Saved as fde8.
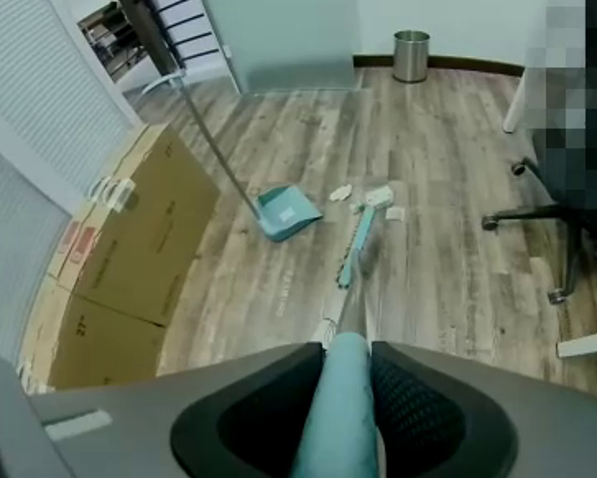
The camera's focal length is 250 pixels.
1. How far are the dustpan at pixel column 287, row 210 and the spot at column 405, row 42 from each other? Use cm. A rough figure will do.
128 centimetres
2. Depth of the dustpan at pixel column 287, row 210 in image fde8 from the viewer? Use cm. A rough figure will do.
110 centimetres
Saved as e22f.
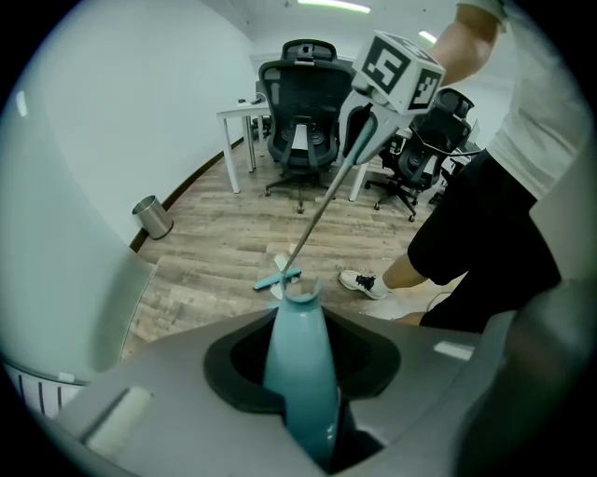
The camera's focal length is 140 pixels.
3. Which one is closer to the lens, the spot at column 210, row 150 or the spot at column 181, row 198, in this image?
the spot at column 181, row 198
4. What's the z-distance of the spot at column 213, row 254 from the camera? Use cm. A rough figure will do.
85 centimetres
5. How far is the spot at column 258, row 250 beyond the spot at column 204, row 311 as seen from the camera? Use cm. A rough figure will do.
27 centimetres
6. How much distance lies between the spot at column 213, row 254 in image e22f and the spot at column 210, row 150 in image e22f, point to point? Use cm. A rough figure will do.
179 centimetres
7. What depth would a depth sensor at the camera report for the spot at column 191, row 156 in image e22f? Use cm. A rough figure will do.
132 centimetres
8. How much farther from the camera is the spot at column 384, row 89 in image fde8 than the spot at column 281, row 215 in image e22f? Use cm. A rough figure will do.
26 centimetres
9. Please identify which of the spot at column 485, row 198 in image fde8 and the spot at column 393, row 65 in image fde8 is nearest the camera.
the spot at column 485, row 198 in image fde8
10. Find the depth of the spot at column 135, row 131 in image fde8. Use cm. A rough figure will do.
96 centimetres
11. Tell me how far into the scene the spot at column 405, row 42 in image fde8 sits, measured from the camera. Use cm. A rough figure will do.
116 centimetres
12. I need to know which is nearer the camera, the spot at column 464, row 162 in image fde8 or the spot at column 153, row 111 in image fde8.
the spot at column 464, row 162 in image fde8
